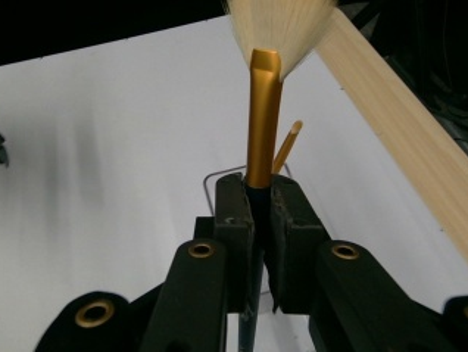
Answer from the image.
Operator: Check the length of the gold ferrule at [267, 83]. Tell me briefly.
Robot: 3.7 centimetres.
